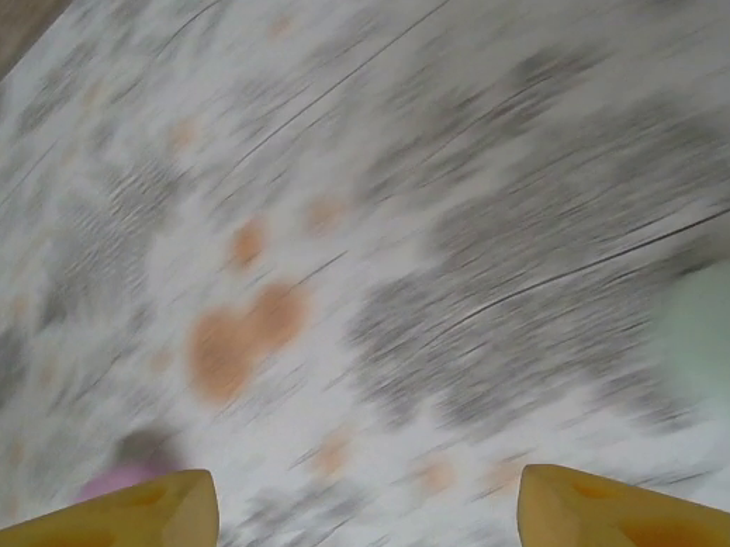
Straight-line distance, the surface at (x=602, y=281) to the surface at (x=239, y=111)?
(1) 35.8cm
(2) 19.0cm
(3) 10.1cm
-> 2
Straight-line distance, the surface at (x=597, y=501) to the surface at (x=561, y=442)?
(1) 3.0cm
(2) 22.8cm
(3) 5.9cm
(4) 11.6cm
-> 4
Straight-line distance, the surface at (x=0, y=283) to the surface at (x=663, y=438)?
(1) 41.6cm
(2) 61.8cm
(3) 28.0cm
(4) 91.9cm
-> 1
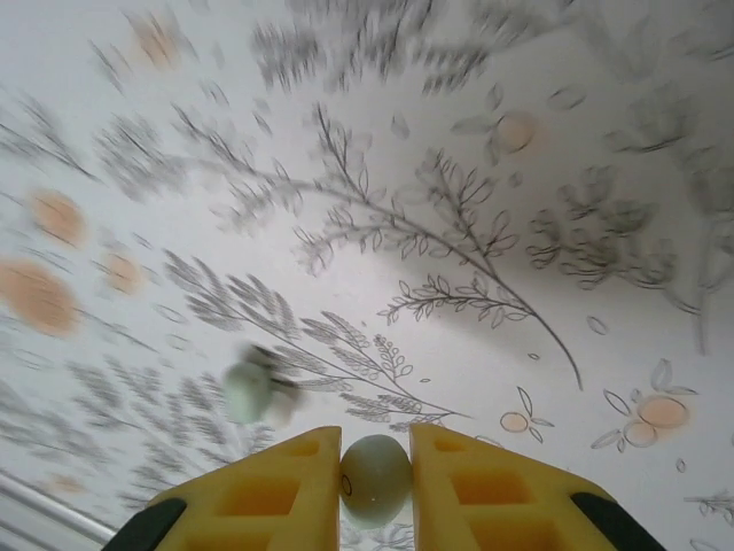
Straight-line distance, the surface at (x=401, y=211) to the surface at (x=632, y=460)?
(1) 15.3cm
(2) 30.8cm
(3) 21.7cm
(4) 10.7cm
-> 4
Straight-line distance, the surface at (x=439, y=148) to the surface at (x=130, y=313)?
(1) 12.1cm
(2) 24.3cm
-> 1
Straight-line distance, the surface at (x=344, y=307) to the surface at (x=168, y=293)?
(1) 6.2cm
(2) 3.5cm
-> 1
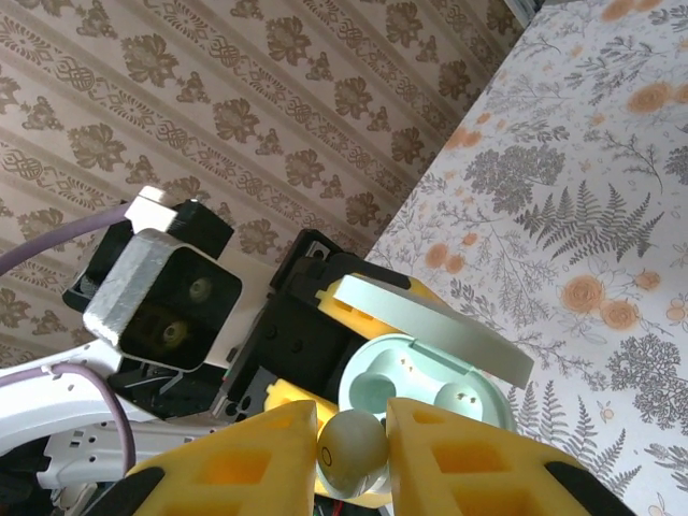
Straight-line distance, the surface at (x=575, y=143) to the surface at (x=667, y=287)?
(1) 2.8cm
(2) 11.0cm
(3) 21.9cm
(4) 5.5cm
-> 3
Straight-line distance, the surface at (x=456, y=65) to the surface at (x=54, y=368)?
(1) 73.3cm
(2) 172.3cm
(3) 264.2cm
(4) 112.3cm
-> 1
Straight-line distance, the surface at (x=572, y=127) to the surface at (x=539, y=16)?
(1) 13.4cm
(2) 27.5cm
(3) 6.6cm
(4) 56.4cm
-> 2
